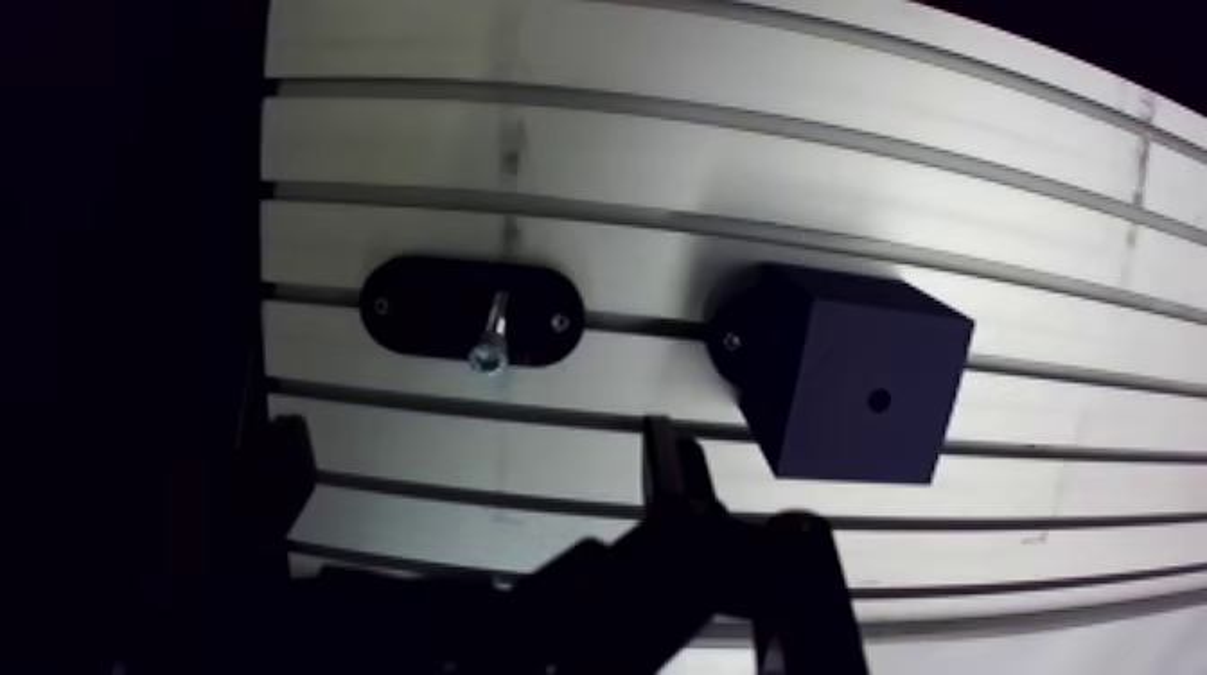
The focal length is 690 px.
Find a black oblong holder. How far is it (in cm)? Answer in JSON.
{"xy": [424, 293], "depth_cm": 30.1}
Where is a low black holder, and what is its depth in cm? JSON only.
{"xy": [836, 345], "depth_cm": 25.0}
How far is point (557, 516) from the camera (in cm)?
35.3
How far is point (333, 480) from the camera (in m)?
0.350
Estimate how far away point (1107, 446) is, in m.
0.345
